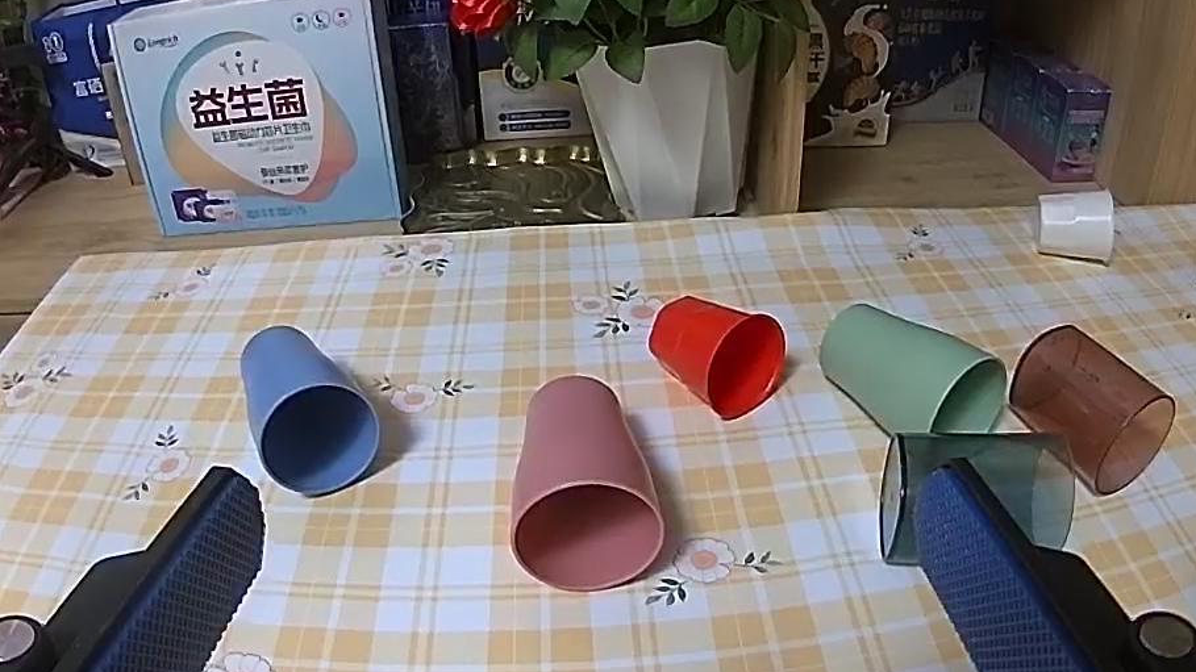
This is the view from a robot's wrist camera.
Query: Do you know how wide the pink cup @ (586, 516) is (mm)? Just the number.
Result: 63
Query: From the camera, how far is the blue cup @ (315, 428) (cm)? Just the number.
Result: 45.9
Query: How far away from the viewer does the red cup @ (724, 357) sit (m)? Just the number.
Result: 0.504
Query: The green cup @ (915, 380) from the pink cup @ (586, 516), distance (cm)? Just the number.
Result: 19.2
